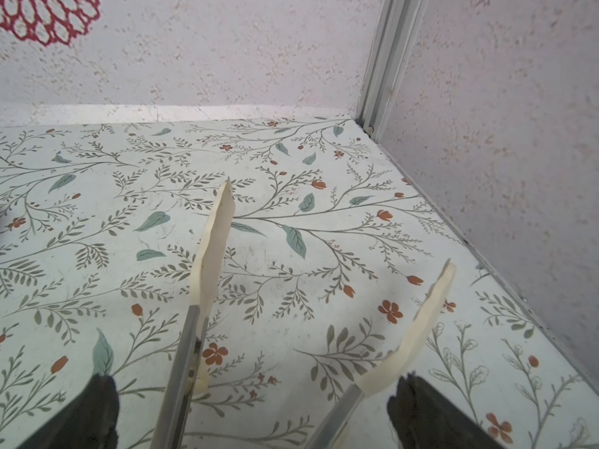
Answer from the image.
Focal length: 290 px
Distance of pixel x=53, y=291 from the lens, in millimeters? 188 mm.
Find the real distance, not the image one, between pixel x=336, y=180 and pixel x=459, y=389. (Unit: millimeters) 211 mm.
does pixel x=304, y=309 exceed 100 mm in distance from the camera Yep.
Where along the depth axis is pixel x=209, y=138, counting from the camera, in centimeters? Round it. 37 cm.
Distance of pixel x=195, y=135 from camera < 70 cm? Yep.
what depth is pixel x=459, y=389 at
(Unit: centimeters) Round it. 19 cm.
